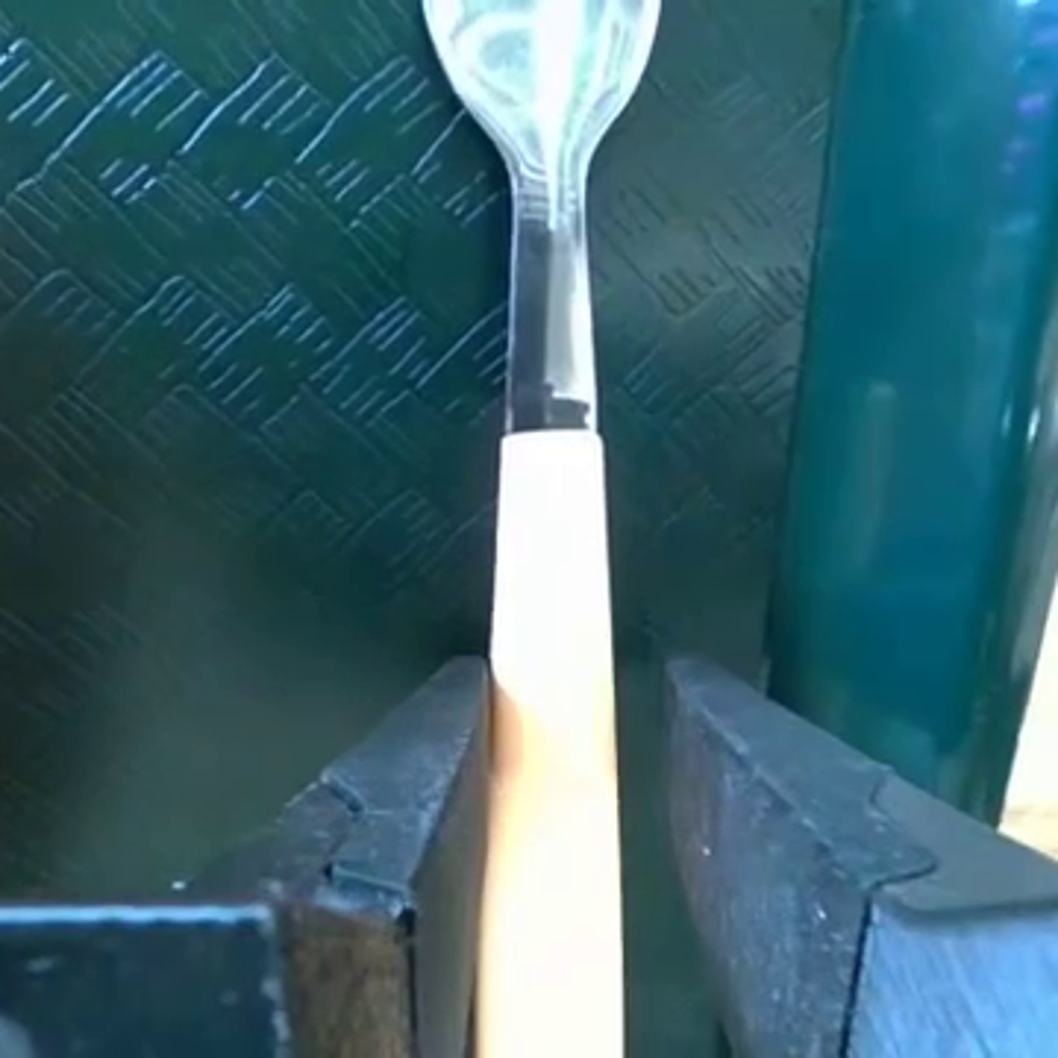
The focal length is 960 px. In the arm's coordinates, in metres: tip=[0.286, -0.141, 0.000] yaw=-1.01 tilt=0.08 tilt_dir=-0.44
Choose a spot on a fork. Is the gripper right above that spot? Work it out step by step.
Fork: pixel (553, 559)
Where the gripper would land: (585, 694)
Error right in the image ~ -0.004 m
Error up in the image ~ 0.018 m
Image right, in the arm's axes = (cos(yaw), sin(yaw)) = (cos(-1.01), sin(-1.01)) = (0.532, -0.847)
Image up, in the arm's axes = (-sin(yaw), cos(yaw)) = (0.847, 0.532)
Move = error right * image right + error up * image up = -0.004 * (0.532, -0.847) + 0.018 * (0.847, 0.532) = (0.013, 0.013) m
New position = tip + move = (0.286, -0.141) + (0.013, 0.013) = (0.299, -0.128) m
Distance to move = sqrt(0.013**2 + 0.013**2) = 0.018 m
Lined up (within 0.02 m)? 0.018 < 0.02, so yes
